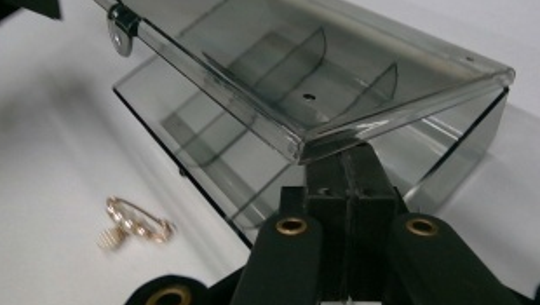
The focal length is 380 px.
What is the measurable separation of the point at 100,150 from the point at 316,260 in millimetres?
250

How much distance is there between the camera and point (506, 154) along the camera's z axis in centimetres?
18.1

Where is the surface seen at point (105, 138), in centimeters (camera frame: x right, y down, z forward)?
(-11.9, -1.0, 28.3)

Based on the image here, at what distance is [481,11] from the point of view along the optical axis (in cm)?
23.3

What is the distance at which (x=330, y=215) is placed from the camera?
0.256 feet

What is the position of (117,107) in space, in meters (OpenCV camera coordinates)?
(-0.117, -0.035, 0.298)

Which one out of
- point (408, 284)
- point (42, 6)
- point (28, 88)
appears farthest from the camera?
point (28, 88)

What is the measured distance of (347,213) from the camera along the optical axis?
77 mm

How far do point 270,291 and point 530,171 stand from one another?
0.557ft

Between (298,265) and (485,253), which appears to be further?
(485,253)

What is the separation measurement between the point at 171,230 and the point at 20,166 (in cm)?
15.6

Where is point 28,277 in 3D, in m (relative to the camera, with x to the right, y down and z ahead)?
(-0.144, 0.075, 0.238)

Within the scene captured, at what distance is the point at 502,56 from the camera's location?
0.210 meters

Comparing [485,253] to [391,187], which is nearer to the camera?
[391,187]

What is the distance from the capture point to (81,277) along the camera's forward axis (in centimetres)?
22.5

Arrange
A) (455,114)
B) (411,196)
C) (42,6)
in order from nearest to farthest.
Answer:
1. (411,196)
2. (455,114)
3. (42,6)

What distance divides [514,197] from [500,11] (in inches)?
5.15

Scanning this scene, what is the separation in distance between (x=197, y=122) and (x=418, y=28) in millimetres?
161

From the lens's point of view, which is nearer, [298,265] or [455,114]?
[298,265]

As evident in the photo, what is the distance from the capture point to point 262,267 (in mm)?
62

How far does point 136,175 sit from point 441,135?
18.9cm

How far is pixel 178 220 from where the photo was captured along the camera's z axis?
22.4cm

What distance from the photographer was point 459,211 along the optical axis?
174 millimetres
